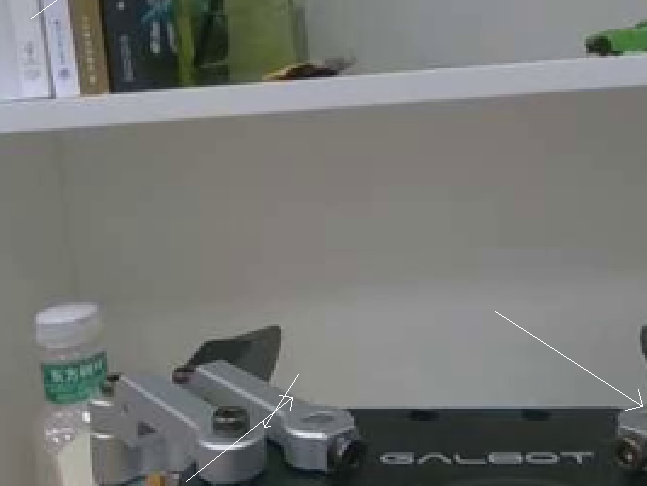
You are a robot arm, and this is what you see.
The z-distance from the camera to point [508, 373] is 727 millimeters.
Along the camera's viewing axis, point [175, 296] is 757 millimeters out.
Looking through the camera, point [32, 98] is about 534 millimeters away.
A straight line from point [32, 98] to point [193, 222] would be 229 millimeters long.
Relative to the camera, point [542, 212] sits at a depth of 687 millimeters.
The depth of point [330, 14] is 674 millimeters.
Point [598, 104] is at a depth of 657 millimeters.
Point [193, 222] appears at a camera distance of 737 millimeters.
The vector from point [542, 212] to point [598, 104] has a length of 110 millimeters.
